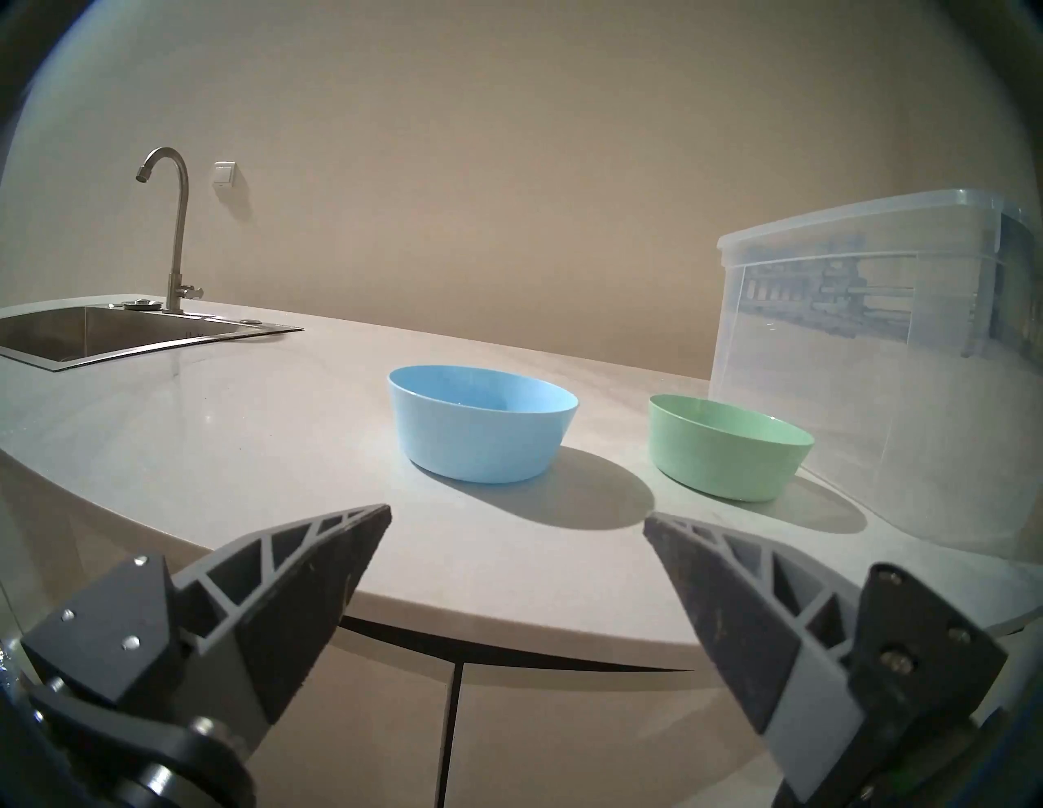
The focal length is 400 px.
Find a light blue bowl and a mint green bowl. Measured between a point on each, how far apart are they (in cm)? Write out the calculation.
Light blue bowl: pixel (472, 424), depth: about 19.5 cm
Mint green bowl: pixel (733, 453), depth: about 23.1 cm
Offset across the image: about 15.3 cm
Depth offset = 23.1 - 19.5 = 3.6 cm
Straight-line distance = sqrt(offset across the image^2 + depth offset^2) = sqrt(15.3^2 + 3.6^2) = 15.7 cm
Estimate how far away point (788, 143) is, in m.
1.033
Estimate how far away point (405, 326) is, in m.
1.191
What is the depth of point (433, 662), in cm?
13.3
